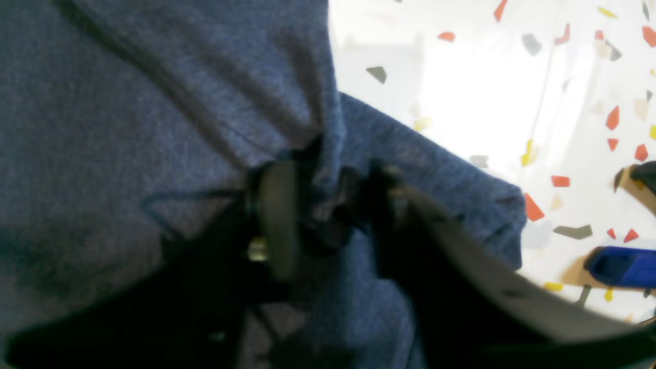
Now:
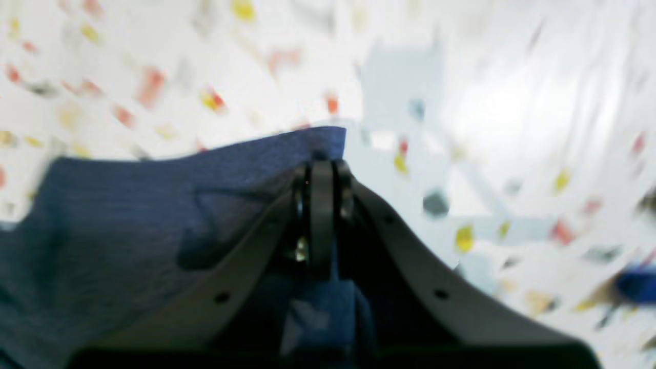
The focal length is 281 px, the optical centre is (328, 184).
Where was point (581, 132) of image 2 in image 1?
[560, 72]
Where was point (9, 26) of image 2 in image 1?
out of view
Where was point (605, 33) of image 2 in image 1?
out of view
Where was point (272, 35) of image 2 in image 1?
out of view
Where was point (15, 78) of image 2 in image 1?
out of view
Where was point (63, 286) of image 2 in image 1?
out of view
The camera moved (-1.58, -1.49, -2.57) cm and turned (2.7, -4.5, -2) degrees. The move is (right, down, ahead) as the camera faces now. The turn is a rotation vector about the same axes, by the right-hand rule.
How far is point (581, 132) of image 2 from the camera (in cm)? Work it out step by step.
In image 1: (560, 72)
Lens distortion: small
With the camera's turn undone = (560, 72) rotated by (-2.7, 4.5, 2) degrees = (599, 89)
Shift in y = 89 - 132 = -43 px
Pixels from centre = 89 - 184 = -95 px
Depth = (focal length · move down - pixels from centre · move ahead) / shift = (281 · (-1.49) - (-95) · (-2.57)) / (-43) = (-418.69 - 244.15) / (-43) = -662.84 / (-43) = 15.4 cm
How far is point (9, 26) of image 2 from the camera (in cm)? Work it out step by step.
In image 1: out of view, so can't triangulate
Estimated depth ≈ 15.4 cm
